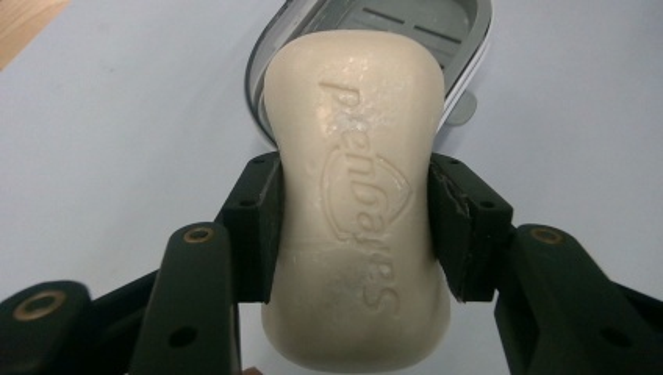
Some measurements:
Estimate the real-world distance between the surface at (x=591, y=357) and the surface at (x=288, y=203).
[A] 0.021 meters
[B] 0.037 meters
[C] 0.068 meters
[C]
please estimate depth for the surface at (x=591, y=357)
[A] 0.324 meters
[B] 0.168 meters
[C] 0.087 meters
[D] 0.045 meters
[D]
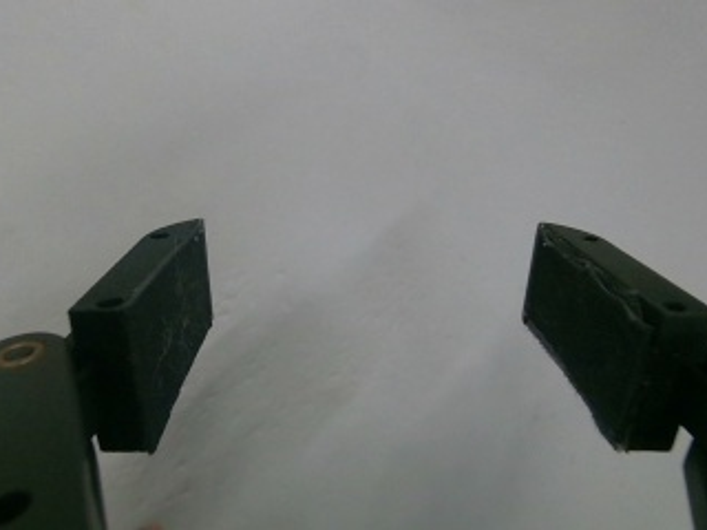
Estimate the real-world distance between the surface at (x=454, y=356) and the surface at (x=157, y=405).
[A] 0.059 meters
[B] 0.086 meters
[B]
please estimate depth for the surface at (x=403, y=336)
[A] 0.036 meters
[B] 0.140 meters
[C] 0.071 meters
[B]
